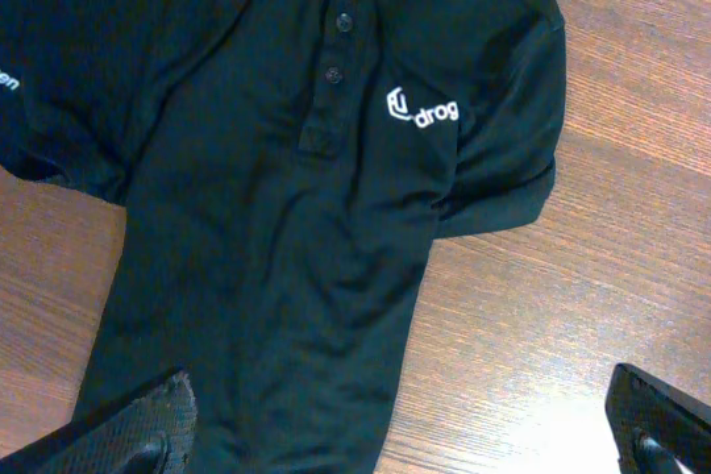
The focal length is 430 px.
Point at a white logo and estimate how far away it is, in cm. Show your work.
Location: (445, 112)
Edges: (387, 101), (456, 119)
Apparent span = sqrt((456 - 387)^2 + (119 - 101)^2) = 71 px
Real span: about 4.7 cm
Distance = focal length * real span / apparent span = 430 * 4.7 / 71 = 28.5 cm
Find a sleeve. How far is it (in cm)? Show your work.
Location: (491, 203)
Edges: (474, 116), (556, 142)
Apparent span = sqrt((556 - 474)^2 + (142 - 116)^2) = 86 px
Real span: about 6.1 cm
Distance = focal length * real span / apparent span = 430 * 6.1 / 86 = 30.5 cm
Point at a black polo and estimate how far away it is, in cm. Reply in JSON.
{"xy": [311, 133], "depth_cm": 28.1}
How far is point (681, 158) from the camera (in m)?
0.31
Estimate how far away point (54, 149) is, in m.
0.28
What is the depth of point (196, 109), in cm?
28.3
